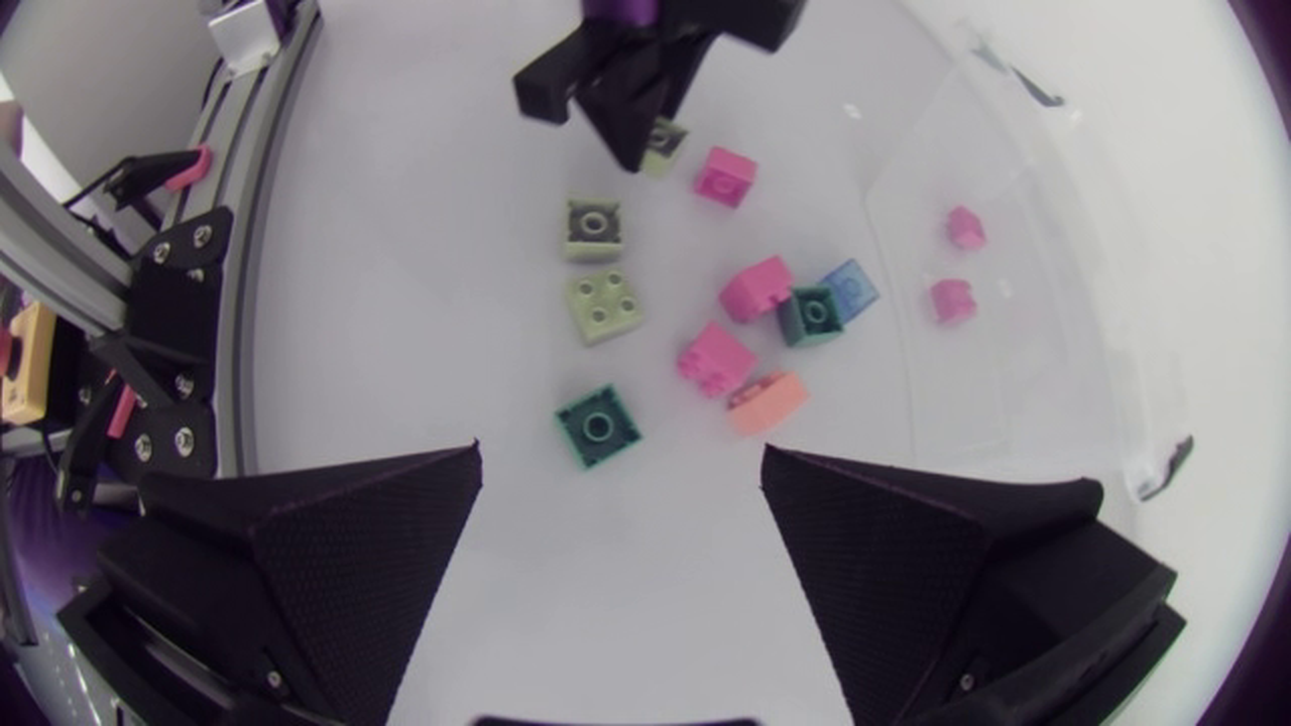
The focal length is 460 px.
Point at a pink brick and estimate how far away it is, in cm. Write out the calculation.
Location: (719, 364)
Edges: (692, 343), (741, 384)
Span in pixels = √((741 − 692)² + (384 − 343)²) = 64 px
Actual span ≈ 3.2 cm
Distance from the camera = focal length × actual span ÷ span in pixels = 460 × 3.2 ÷ 64 = 23.0 cm
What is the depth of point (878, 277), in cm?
30.1
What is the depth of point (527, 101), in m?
0.155
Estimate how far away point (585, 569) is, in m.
0.208
